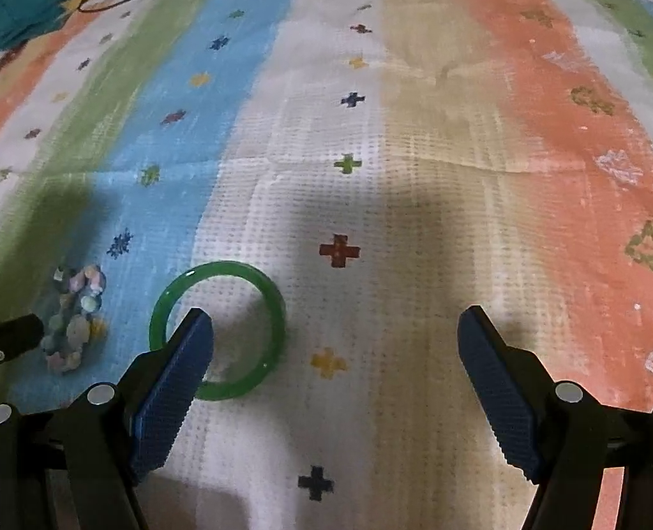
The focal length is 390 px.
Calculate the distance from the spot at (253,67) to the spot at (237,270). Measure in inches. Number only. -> 7.5
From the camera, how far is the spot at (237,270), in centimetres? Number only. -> 20.4
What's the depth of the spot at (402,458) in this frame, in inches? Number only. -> 5.9
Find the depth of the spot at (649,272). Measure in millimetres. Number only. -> 168
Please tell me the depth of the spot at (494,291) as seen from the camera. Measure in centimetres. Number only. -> 18.0
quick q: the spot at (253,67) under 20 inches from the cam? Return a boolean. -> true
